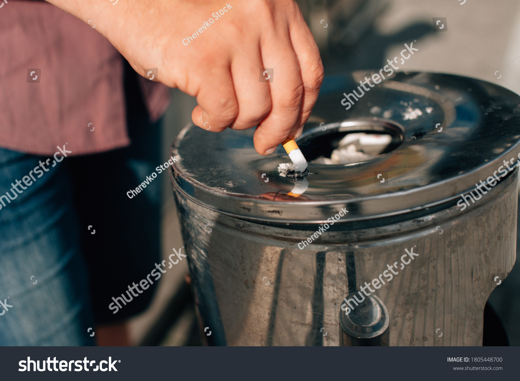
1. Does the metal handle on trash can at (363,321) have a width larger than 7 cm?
nope
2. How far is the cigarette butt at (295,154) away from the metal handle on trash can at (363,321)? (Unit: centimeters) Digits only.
10
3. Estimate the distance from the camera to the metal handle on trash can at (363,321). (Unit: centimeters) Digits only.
27
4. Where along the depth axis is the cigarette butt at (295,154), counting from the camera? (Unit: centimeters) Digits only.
28
